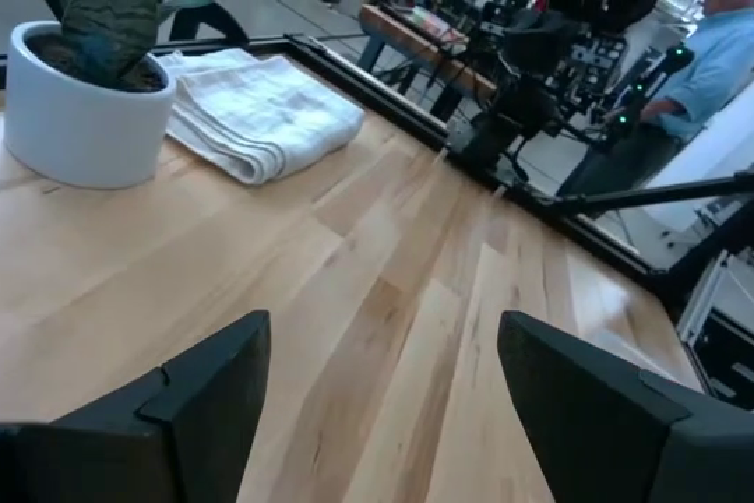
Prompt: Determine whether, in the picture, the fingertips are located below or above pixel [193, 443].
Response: above

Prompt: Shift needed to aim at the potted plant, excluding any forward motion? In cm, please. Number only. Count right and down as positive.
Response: -16.8, -5.7

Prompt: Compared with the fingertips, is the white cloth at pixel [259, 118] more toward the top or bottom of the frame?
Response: top

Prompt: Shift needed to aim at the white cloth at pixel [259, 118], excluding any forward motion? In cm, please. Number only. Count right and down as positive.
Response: -10.8, -3.0

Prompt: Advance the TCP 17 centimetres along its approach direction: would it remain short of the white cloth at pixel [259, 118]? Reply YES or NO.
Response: YES

